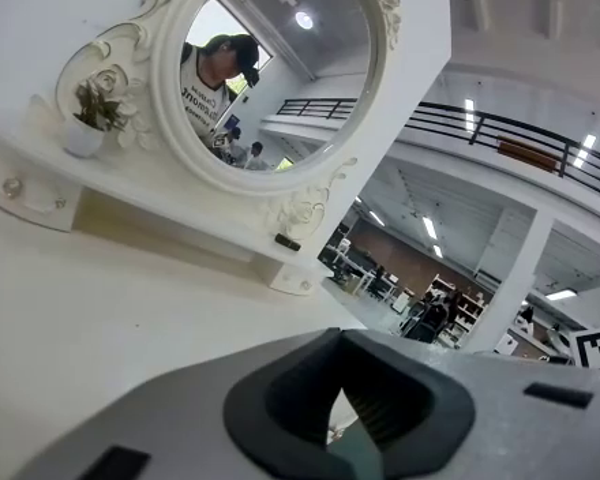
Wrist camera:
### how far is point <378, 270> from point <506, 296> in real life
3.91 metres

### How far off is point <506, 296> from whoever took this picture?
1.28 metres

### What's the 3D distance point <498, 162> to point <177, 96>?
2.82 metres

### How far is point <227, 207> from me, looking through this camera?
0.43 metres

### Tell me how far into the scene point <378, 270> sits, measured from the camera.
5.17 metres

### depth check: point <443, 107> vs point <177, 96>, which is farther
Point <443, 107>

